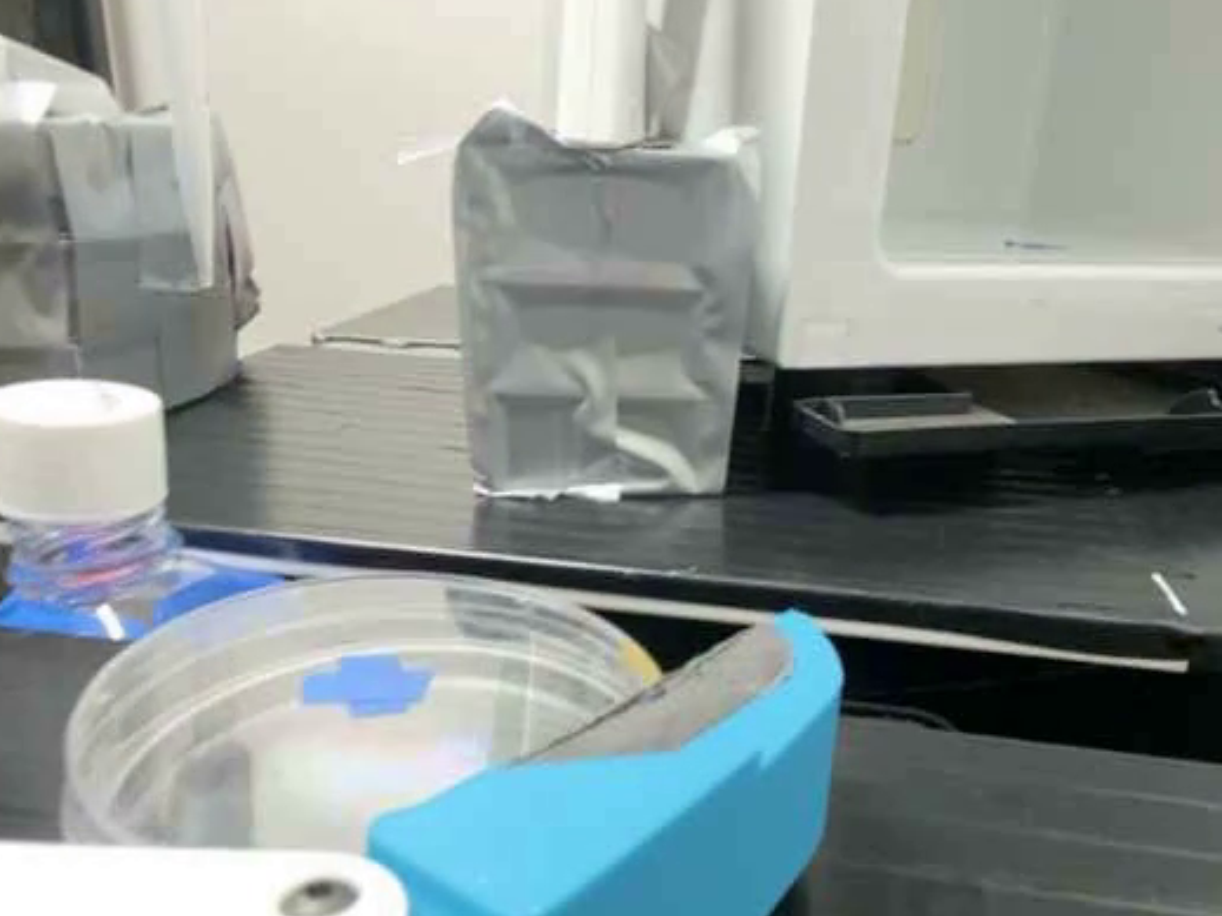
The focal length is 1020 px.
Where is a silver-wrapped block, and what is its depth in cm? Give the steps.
Pixel: (599, 352)
Edge pixels: (592, 496), (606, 148)
Span in the image = sqrt((606 - 592)^2 + (496 - 148)^2) = 348 px
Actual span: about 11.1 cm
Depth = focal length * actual span / span in the image = 1020 * 11.1 / 348 = 32.5 cm
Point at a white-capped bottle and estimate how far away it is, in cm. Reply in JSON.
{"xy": [74, 462], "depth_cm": 24.5}
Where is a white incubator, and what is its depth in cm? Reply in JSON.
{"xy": [834, 173], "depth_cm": 33.4}
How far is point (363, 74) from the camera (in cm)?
95.6
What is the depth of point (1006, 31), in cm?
62.7
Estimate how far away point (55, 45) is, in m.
0.879
